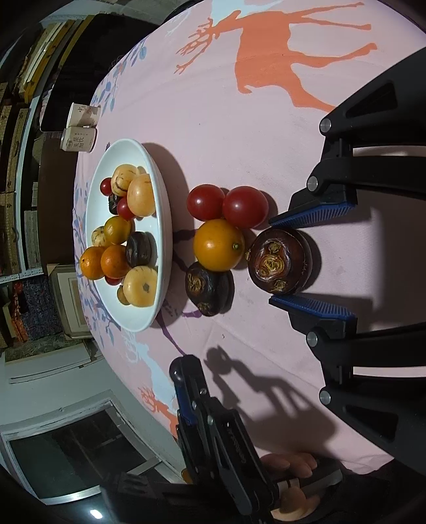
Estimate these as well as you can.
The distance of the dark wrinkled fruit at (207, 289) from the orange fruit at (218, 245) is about 43mm.
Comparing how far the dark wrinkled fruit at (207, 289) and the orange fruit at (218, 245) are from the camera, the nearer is the orange fruit.
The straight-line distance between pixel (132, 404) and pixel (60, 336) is 855mm.
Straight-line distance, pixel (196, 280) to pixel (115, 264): 119mm.
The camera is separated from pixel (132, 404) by 1012mm.
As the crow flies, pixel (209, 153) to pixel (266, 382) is 212mm.
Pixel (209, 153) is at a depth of 159mm.
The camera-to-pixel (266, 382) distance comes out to 158mm.
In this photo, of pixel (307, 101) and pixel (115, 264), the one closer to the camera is pixel (307, 101).
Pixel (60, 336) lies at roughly 1207mm from the camera.
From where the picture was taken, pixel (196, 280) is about 165mm away.
